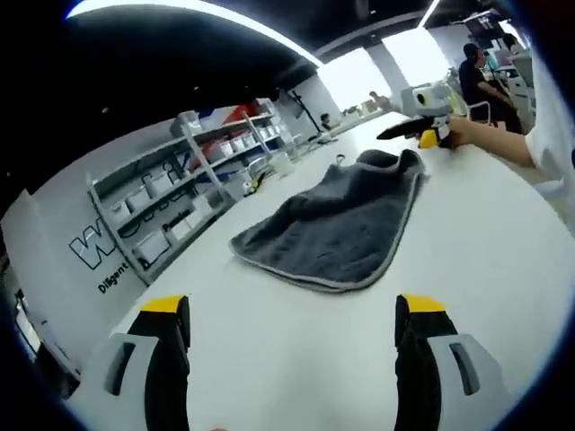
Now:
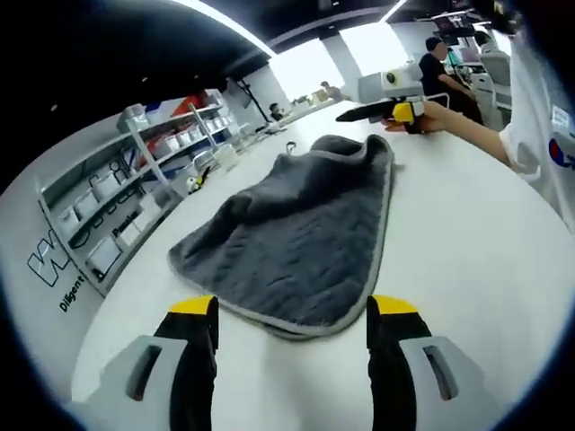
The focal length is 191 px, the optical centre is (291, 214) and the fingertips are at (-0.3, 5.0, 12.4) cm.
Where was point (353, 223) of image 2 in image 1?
[382, 218]
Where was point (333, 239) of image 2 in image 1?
[365, 228]
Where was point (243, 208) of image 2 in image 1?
[300, 206]
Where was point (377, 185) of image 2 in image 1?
[404, 192]
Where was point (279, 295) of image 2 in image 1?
[323, 264]
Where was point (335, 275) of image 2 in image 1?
[364, 251]
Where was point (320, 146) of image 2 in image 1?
[363, 159]
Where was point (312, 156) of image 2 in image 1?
[356, 167]
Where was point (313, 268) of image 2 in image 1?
[347, 247]
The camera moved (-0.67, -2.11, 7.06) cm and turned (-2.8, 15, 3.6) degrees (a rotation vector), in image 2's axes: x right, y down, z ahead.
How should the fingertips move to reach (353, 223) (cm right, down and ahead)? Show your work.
Match in image 1: (382, 218)
Lens distortion: too large to triangulate
Estimated depth: about 18.3 cm
Right of the camera: about 6.2 cm
Down from the camera: about 0.9 cm
Offset = (right, down, depth) - fingertips = (6.2, 0.9, 18.3) - (-0.3, 5.0, 12.4) = (6.5, -4.1, 5.9) cm
Between the fingers? no
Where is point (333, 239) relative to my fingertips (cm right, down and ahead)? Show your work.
Match in image 1: (365, 228)
Lens distortion: small
Without the rotation = (365, 228) rotated by (2.8, -15, -3.6) degrees = (312, 215)
Parallax in y = 215 - 239 = -24 px
Pixels from centre = 215 - 214 = 1 px
Depth = (focal length * move down - pixels from centre * move ahead) / parallax = (191 * (-2.11) - 1 * 7.06) / (-24) = (-403.01 - 7.06) / (-24) = -410.07 / (-24) = 17.1 cm
Right of the camera: about 3.9 cm
Down from the camera: about 2.3 cm
Offset = (right, down, depth) - fingertips = (3.9, 2.3, 17.1) - (-0.3, 5.0, 12.4) = (4.2, -2.7, 4.7) cm
Between the fingers? no
